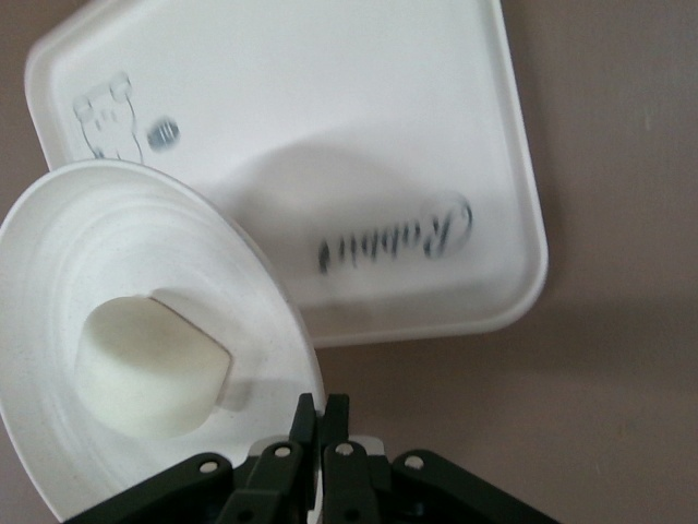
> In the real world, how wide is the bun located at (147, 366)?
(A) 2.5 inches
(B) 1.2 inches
A
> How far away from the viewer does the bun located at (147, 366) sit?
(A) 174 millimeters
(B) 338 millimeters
A
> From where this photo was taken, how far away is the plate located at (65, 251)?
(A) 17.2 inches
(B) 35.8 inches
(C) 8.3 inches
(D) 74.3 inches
C
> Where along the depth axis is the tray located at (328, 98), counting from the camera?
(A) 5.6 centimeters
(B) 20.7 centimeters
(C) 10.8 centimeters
B
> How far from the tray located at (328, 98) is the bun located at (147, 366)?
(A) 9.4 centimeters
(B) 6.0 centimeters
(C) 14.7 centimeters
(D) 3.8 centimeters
C
